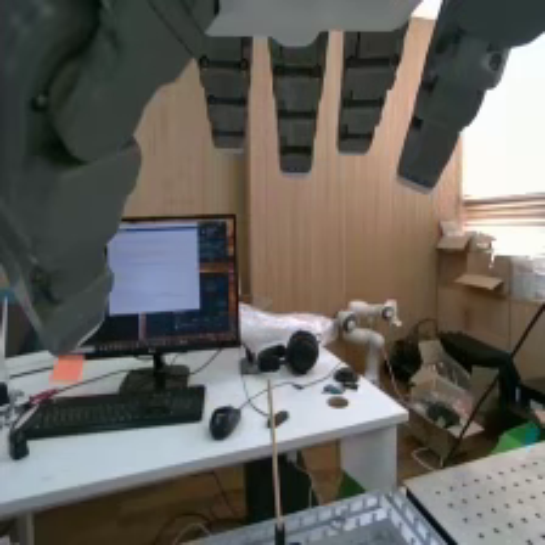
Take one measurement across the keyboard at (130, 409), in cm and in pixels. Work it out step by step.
True size ≈ 42.7 cm
Edge pixels: (29, 420), (203, 402)
Size in the image = √((203 − 29)² + (420 − 402)²) = 175 px
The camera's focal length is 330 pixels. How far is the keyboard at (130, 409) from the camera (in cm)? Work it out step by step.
Depth = focal length × true size / size in the image = 330 × 42.7 / 175 = 80.5 cm
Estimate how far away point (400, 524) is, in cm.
44.1
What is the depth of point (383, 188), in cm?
298.4
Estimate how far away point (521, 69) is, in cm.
282.0
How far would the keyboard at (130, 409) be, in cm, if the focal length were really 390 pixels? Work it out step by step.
Depth = focal length × true size / size in the image = 390 × 42.7 / 175 = 95.2 cm
